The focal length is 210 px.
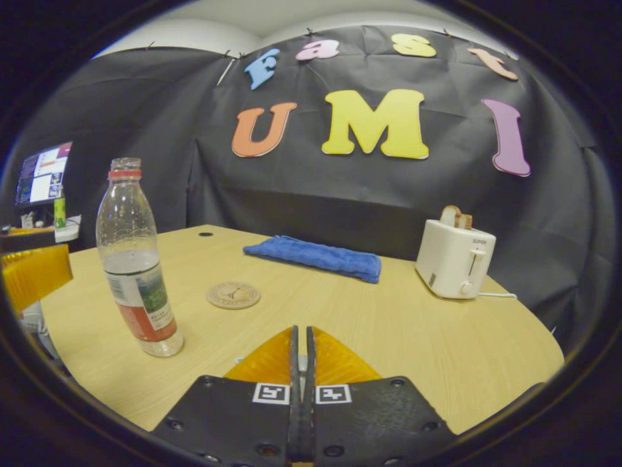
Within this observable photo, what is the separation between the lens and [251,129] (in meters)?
0.744

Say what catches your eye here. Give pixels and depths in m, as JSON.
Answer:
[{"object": "blue towel", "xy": [313, 257], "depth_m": 0.491}, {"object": "bottle", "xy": [138, 259], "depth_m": 0.121}, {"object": "white toaster", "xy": [455, 259], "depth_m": 0.323}, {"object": "round coaster", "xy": [233, 295], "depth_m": 0.306}]

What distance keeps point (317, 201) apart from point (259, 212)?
24.0 centimetres

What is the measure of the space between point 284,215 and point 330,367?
664 millimetres

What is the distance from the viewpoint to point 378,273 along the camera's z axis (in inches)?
17.30

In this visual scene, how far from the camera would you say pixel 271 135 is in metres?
0.712

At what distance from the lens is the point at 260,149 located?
734mm

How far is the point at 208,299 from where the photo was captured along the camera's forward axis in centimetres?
28.1

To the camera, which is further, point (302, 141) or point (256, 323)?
point (302, 141)

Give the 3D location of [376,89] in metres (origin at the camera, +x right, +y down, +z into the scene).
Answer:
(0.227, -0.563, 0.513)

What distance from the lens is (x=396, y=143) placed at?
0.529 metres

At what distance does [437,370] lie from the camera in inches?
6.00

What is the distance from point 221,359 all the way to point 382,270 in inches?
17.25

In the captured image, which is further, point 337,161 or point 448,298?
point 337,161

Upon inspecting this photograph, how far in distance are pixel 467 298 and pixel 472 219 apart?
0.908ft

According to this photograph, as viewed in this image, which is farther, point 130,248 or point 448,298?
point 448,298

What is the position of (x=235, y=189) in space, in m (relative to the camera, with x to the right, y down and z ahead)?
(-0.308, -0.209, 0.790)

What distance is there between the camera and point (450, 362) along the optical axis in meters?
0.161
